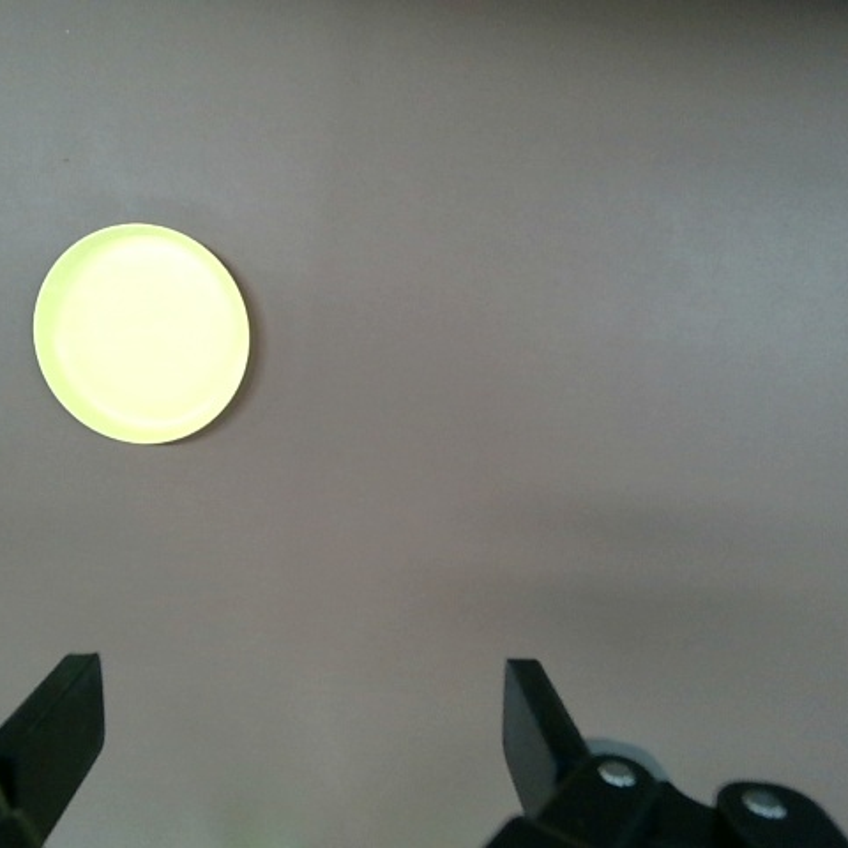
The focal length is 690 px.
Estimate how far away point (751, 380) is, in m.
0.584
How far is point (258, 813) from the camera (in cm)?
66.2
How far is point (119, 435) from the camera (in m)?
0.601
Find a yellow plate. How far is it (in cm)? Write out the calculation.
Location: (142, 322)
Endpoints: (141, 225), (141, 442)
Span in the image = 442 - 225 = 217 px
Physical span: about 18.5 cm
Depth = focal length * physical span / span in the image = 690 * 18.5 / 217 = 58.8 cm
